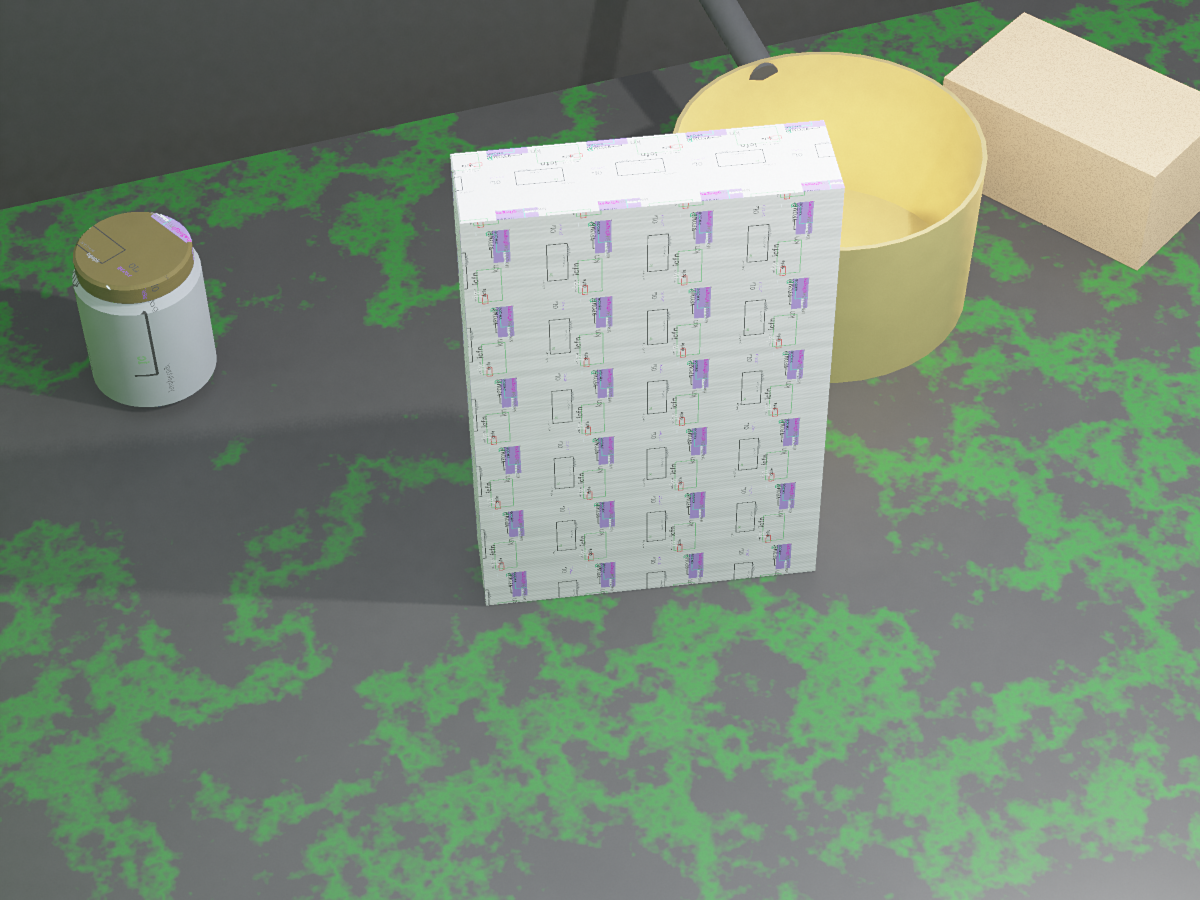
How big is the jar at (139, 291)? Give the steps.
Physical span ≈ 12.2 cm
Endpoints: (126, 213), (159, 405)
Span in pixels = √((159 - 126)² + (405 - 213)²) = 195 px
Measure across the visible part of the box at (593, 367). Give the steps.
Physical span ≈ 19.8 cm
Endpoints: (466, 379), (831, 347)
Span in pixels = √((831 - 466)² + (379 - 347)²) = 366 px
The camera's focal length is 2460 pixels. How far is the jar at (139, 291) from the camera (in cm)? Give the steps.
Depth = focal length · physical span / span in pixels = 2460 · 12.2 / 195 = 153.9 cm
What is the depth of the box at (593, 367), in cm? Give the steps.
Depth = focal length · physical span / span in pixels = 2460 · 19.8 / 366 = 133.1 cm
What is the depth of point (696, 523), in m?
1.42
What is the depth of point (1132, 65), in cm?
167.1
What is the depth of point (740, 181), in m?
1.26
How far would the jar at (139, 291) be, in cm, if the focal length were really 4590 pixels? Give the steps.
Depth = focal length · physical span / span in pixels = 4590 · 12.2 / 195 = 287.2 cm
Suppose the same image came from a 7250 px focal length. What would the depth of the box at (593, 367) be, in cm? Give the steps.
Depth = focal length · physical span / span in pixels = 7250 · 19.8 / 366 = 392.2 cm
